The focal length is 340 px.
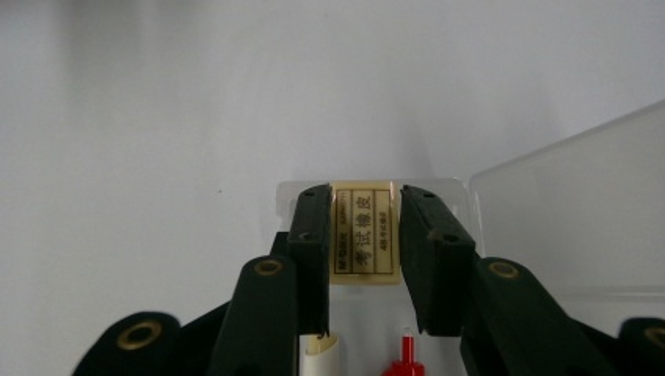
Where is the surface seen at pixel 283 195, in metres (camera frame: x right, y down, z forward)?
(-0.021, 0.003, 0.150)

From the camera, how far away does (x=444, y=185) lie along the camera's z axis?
5.90 inches

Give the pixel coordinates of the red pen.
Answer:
(406, 365)

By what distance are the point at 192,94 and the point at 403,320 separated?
5.54 inches

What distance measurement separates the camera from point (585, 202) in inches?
5.78

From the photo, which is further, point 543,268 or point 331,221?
point 543,268

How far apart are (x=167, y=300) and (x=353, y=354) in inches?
3.07

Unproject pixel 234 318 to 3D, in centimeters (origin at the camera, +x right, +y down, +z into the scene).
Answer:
(-1.6, 2.1, 5.4)

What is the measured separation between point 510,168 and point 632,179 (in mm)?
53

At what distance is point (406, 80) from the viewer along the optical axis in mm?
166

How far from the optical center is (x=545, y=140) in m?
0.156

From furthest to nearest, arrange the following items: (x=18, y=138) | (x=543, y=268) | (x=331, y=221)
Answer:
1. (x=18, y=138)
2. (x=543, y=268)
3. (x=331, y=221)

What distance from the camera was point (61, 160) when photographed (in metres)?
0.157

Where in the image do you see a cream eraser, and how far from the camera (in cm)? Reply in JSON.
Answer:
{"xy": [361, 227], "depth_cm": 8.8}

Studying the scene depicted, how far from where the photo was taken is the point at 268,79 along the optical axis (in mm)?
167

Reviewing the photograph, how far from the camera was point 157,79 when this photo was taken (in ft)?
0.552

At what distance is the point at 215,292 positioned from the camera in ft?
0.454

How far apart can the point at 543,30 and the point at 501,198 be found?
0.096m

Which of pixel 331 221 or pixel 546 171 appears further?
pixel 546 171
